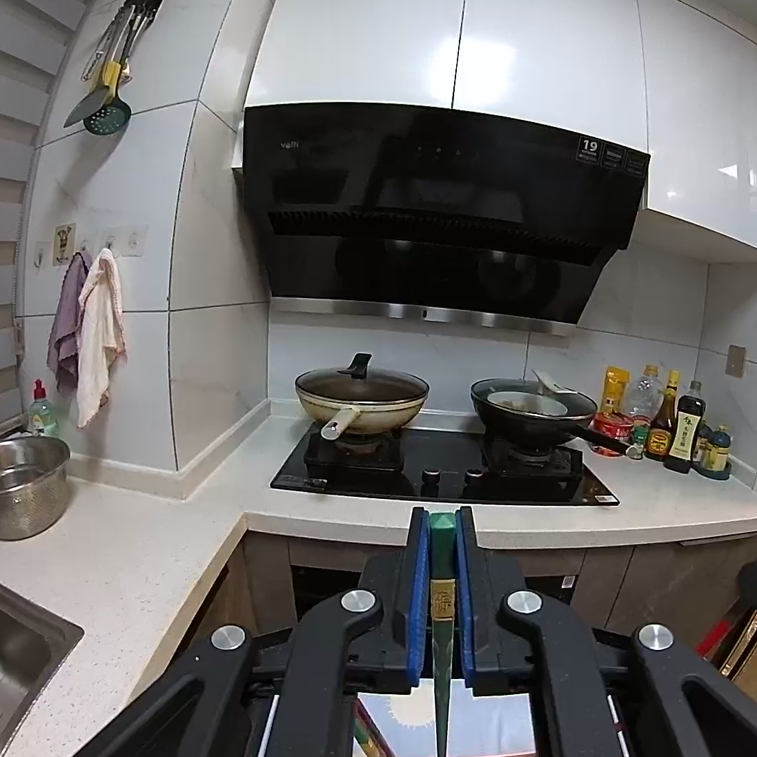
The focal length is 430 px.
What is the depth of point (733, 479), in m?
1.058
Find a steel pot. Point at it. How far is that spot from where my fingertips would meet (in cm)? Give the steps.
Where the fingertips would meet: pixel (440, 518), depth ≈ 13.1 cm
Steel pot: pixel (357, 399), depth ≈ 91.0 cm
Ahead = object depth - fingertip depth = 91.0 - 13.1 = 77.9 cm
Right of the fingertips ≈ -18.0 cm
Down from the fingertips ≈ -5.1 cm
Total distance = √(ahead² + right² + down²) = √(77.9² + (-18.0)² + (-5.1)²) = 80.1 cm
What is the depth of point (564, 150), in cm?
74.6
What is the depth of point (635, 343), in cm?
129.0
